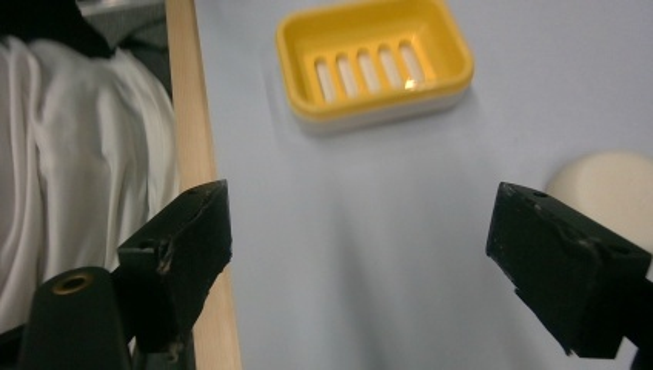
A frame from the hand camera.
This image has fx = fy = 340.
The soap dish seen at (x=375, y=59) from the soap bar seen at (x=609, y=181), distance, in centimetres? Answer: 17.4
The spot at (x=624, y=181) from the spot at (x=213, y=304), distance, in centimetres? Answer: 25.8
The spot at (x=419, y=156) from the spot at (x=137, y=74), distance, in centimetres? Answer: 28.1
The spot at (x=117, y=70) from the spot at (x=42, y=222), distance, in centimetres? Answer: 18.6
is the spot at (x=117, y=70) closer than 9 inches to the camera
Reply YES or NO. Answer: NO
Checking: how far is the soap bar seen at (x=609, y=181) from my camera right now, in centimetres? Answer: 19.3
